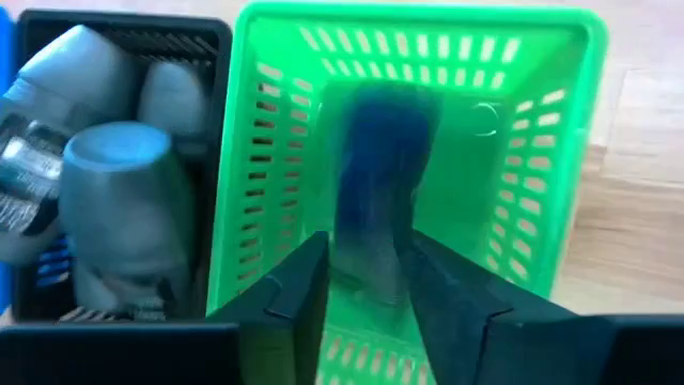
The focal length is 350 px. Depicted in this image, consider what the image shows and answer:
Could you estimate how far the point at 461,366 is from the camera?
0.228 ft

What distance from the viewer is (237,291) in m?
0.143

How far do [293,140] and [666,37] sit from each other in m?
0.154

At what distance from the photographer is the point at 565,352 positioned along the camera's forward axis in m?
0.042

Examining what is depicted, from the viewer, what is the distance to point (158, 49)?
15.2cm

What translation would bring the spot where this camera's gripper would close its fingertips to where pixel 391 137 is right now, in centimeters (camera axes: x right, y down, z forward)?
(0.9, -4.0, 2.7)

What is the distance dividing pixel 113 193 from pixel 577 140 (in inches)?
5.59

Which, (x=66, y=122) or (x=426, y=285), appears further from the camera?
(x=66, y=122)

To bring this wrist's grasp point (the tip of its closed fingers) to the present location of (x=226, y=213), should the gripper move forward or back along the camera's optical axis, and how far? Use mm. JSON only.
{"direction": "forward", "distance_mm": 20}

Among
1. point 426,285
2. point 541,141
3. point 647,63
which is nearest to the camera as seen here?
point 426,285

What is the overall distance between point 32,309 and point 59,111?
0.364 feet

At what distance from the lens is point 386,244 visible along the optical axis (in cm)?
13.7

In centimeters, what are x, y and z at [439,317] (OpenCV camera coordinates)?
(2.2, 2.8, 7.8)

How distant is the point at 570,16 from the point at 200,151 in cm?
13.6

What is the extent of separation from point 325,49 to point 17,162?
0.133 meters

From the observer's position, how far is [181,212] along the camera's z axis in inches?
4.82

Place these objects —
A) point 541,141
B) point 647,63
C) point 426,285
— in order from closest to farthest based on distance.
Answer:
point 426,285
point 541,141
point 647,63

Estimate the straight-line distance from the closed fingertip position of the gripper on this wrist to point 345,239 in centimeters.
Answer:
3.3

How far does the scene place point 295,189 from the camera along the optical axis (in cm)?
16.9

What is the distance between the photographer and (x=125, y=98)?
0.151 meters

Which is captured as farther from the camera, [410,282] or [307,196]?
[307,196]

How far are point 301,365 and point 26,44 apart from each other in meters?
0.192

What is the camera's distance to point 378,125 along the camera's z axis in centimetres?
13.8

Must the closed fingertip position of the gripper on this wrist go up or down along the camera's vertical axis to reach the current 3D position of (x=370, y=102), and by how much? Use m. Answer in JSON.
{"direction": "up", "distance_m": 0.055}

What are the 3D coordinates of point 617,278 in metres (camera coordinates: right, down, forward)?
(0.115, 0.036, 0.144)

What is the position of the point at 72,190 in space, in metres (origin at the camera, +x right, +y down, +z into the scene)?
(-0.088, 0.000, 0.113)

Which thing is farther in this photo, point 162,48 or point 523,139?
point 162,48
